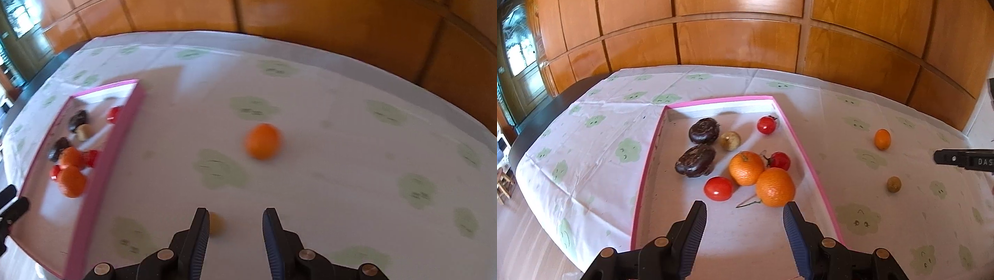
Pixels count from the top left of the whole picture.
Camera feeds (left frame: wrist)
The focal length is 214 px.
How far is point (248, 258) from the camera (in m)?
0.180
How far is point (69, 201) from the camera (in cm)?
22.5
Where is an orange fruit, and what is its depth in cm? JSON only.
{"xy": [262, 141], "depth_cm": 21.7}
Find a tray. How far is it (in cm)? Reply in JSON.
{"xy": [101, 178], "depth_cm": 22.7}
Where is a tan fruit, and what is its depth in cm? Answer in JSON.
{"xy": [216, 223], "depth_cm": 20.0}
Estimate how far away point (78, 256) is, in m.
0.173
